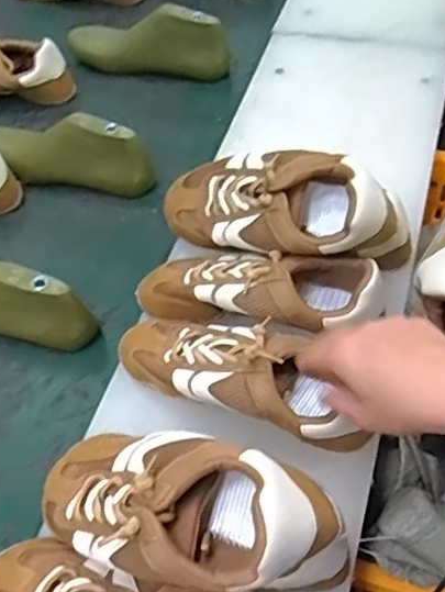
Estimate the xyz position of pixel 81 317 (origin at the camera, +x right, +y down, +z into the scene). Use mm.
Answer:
(-138, 23, 634)

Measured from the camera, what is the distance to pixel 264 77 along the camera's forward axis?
86.7cm

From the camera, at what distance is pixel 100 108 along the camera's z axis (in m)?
0.95

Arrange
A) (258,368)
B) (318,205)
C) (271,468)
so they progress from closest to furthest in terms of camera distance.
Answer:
1. (271,468)
2. (258,368)
3. (318,205)

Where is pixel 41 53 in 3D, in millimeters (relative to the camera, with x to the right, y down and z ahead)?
(-243, -321, 911)

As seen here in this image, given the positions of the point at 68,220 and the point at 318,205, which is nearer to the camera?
the point at 318,205

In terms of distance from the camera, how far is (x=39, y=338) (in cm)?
65.1

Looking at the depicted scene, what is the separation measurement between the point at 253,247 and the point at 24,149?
0.36 meters

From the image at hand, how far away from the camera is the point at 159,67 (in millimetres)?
965

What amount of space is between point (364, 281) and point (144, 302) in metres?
0.21

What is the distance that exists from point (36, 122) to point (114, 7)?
0.30 metres

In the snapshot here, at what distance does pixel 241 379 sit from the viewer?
19.44 inches

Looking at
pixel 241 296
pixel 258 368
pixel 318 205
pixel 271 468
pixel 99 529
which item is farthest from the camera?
pixel 318 205

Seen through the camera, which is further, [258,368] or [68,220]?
[68,220]

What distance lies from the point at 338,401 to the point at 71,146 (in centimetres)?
50.5

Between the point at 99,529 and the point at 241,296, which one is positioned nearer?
the point at 99,529

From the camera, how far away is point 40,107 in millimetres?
938

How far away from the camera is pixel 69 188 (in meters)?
0.82

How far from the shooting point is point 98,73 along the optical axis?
98.3 cm

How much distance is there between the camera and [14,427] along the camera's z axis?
0.61 meters

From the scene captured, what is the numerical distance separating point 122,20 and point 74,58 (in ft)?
0.59

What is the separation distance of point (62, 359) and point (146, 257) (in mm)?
148

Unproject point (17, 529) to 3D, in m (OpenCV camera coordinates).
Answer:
(-0.178, 0.203, 0.538)
